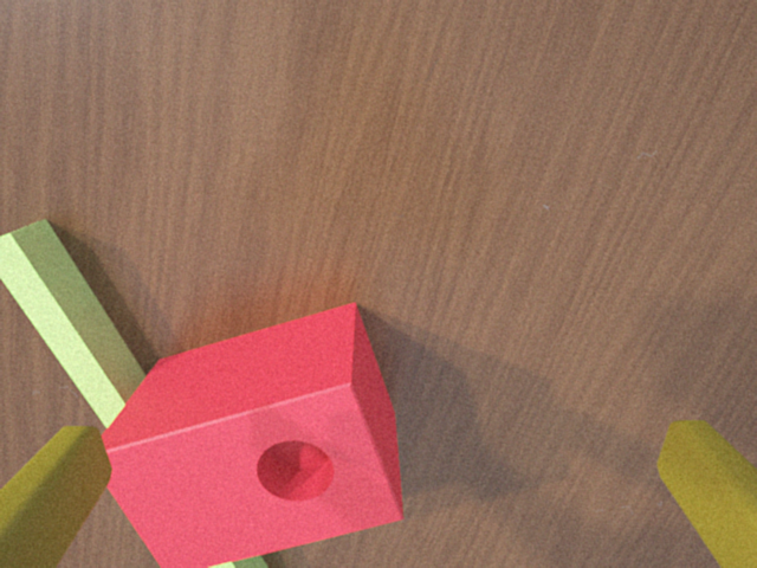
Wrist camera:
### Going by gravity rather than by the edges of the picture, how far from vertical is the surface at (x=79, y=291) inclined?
0 deg.

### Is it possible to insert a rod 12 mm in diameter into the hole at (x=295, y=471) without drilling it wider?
Yes.

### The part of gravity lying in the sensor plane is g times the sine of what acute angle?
22 deg.

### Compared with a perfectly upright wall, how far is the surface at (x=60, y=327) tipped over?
90 deg.

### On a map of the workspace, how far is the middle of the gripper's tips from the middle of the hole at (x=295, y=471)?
34 mm.

